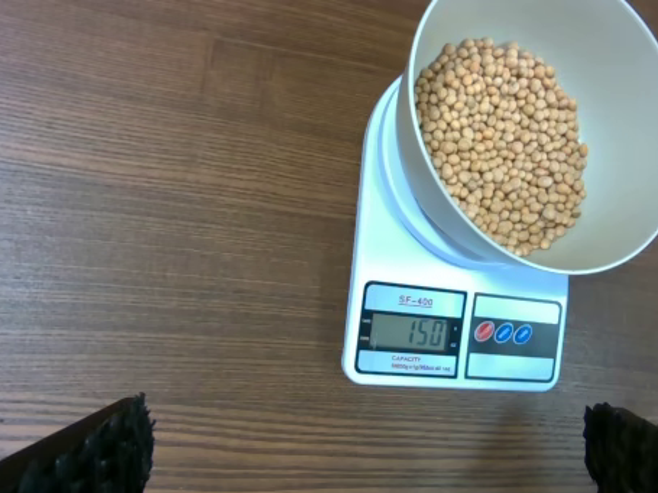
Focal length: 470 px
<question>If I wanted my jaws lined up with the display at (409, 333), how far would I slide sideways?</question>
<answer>0.018 m right</answer>
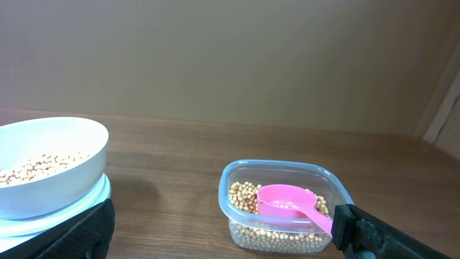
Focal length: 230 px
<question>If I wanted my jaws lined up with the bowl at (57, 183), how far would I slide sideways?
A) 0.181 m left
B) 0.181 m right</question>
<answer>A</answer>
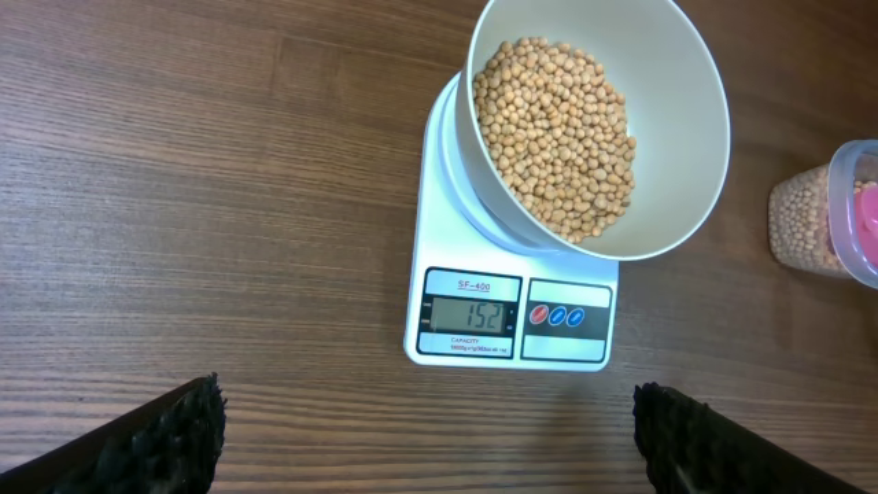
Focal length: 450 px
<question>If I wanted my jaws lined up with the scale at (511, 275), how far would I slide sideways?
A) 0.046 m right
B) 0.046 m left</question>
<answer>A</answer>
